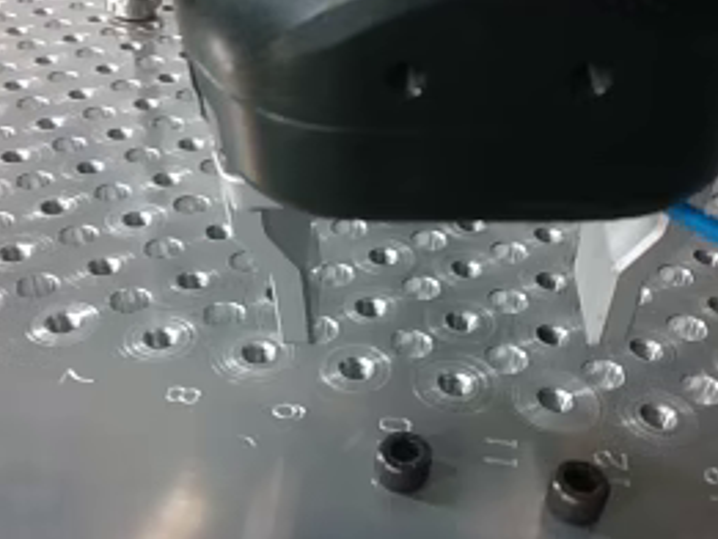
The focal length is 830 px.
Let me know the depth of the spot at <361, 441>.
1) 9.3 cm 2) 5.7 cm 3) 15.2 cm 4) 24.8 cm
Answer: 3) 15.2 cm
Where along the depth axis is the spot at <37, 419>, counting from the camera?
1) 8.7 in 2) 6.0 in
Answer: 2) 6.0 in
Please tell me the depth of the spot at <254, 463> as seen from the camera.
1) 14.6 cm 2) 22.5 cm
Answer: 1) 14.6 cm
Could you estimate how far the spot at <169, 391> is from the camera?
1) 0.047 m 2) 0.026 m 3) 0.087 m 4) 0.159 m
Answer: 4) 0.159 m
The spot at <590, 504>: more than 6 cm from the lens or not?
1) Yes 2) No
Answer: 1) Yes
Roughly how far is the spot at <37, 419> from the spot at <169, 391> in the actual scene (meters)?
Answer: 0.023 m
